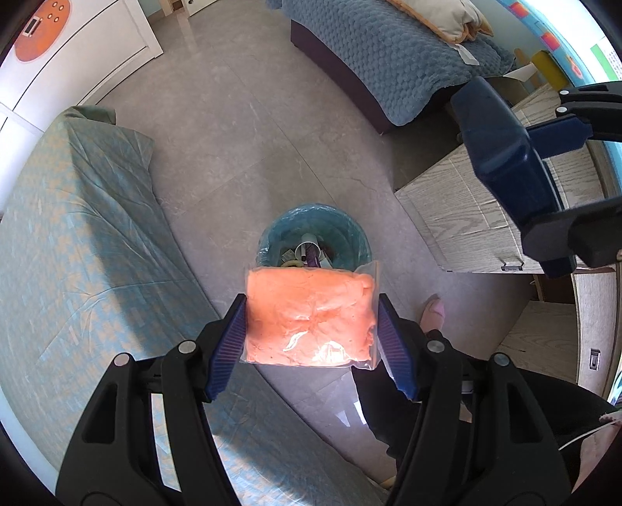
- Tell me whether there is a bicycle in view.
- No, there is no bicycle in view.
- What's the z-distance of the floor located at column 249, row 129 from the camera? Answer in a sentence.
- The estimated depth of the floor located at column 249, row 129 from the camera is 31.6 inches.
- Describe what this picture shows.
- A wide-angle view looks down into a room with beds, cabinets and a tiled floor, with a gripper in the foreground and a person's leg at the lower right.
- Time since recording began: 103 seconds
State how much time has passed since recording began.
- 103 seconds
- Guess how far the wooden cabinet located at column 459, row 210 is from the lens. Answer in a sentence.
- The wooden cabinet located at column 459, row 210 lies at roughly 21.5 inches from the camera.
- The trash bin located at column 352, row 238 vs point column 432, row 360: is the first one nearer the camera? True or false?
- False
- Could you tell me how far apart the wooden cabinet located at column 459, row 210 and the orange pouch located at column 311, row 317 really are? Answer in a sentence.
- Taking depth into account, the wooden cabinet located at column 459, row 210 and the orange pouch located at column 311, row 317 are 23.5 inches apart.
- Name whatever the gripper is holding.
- an orange packet in clear plastic
